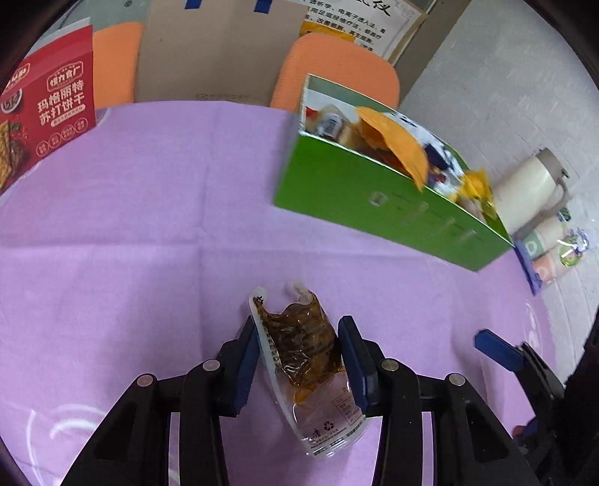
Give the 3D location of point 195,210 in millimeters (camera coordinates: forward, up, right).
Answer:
(154, 38, -77)

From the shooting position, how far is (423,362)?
153 millimetres

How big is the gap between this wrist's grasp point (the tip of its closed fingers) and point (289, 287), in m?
0.028

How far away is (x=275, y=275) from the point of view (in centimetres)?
15.0

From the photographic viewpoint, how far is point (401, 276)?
190mm

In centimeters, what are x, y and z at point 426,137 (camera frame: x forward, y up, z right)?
(15.4, 10.6, 10.7)

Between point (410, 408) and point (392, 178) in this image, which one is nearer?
point (410, 408)

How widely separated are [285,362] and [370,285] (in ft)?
0.318

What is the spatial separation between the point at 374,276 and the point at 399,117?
15.1 cm

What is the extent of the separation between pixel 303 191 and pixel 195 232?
0.270ft

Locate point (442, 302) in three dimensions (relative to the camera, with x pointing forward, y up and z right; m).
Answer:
(0.194, -0.039, 0.139)

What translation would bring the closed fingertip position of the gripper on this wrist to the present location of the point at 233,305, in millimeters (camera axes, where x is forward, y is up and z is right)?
(0, 10, -39)

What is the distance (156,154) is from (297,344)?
20.3 centimetres

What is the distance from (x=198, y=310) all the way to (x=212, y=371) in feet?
0.188

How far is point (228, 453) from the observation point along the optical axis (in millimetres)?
86

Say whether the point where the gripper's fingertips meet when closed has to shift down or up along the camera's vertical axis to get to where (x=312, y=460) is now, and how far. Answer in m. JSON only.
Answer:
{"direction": "down", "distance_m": 0.079}

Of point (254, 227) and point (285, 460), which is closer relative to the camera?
point (285, 460)

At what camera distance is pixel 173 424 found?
0.085 metres

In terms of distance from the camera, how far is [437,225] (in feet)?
0.593

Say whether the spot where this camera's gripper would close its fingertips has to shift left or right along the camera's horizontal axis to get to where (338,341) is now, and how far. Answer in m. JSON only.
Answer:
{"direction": "right", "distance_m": 0.020}

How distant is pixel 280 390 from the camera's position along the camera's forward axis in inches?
3.96

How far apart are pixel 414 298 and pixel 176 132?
11.32 inches

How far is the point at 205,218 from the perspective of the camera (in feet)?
0.502

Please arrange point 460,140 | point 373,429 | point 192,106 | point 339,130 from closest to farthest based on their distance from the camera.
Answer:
point 373,429 → point 339,130 → point 192,106 → point 460,140

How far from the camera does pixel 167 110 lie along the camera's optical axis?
0.685 feet

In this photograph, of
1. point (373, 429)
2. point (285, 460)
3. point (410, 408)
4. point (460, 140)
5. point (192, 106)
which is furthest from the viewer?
point (460, 140)

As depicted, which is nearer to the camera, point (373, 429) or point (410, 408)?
point (410, 408)
